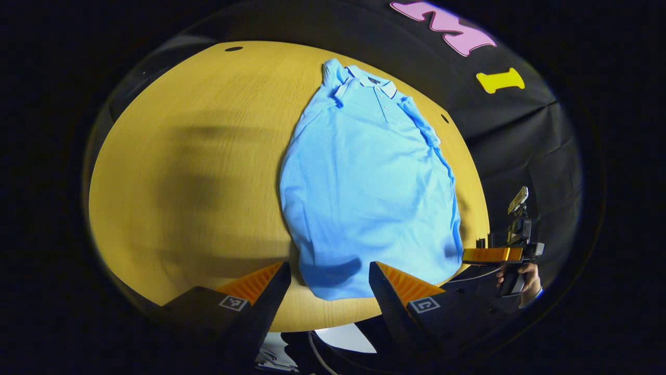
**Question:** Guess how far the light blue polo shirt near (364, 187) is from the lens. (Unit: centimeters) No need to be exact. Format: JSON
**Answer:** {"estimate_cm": 20}

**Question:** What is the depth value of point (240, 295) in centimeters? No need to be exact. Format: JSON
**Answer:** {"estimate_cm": 7}

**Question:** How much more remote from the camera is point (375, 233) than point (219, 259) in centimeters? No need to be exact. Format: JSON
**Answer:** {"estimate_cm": 7}

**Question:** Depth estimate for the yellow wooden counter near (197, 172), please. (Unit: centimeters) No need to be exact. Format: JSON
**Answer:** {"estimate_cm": 13}

